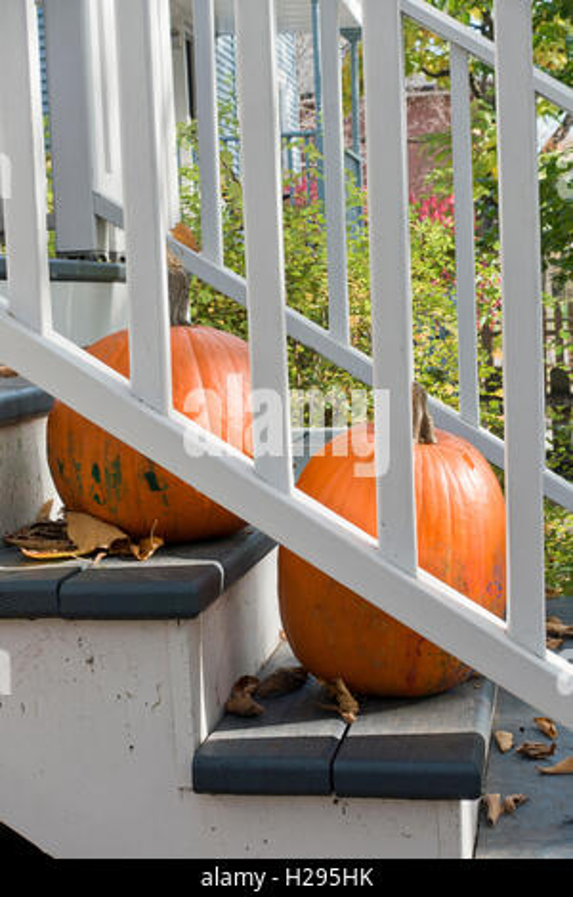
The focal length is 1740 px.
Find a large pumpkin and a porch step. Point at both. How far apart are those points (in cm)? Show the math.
Large pumpkin: at (440, 554), depth ≈ 178.8 cm
Porch step: at (350, 752), depth ≈ 165.3 cm
Gap in the image plane ≈ 20.4 cm
Depth gap = 178.8 − 165.3 = 13.5 cm
Straight-line distance = √(gap in the image plane² + depth gap²) = √(20.4² + 13.5²) = 24.5 cm
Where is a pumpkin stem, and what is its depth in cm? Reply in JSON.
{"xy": [178, 292], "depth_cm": 202.9}
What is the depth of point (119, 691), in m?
1.692
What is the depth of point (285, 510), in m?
1.635
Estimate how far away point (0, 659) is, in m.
1.719
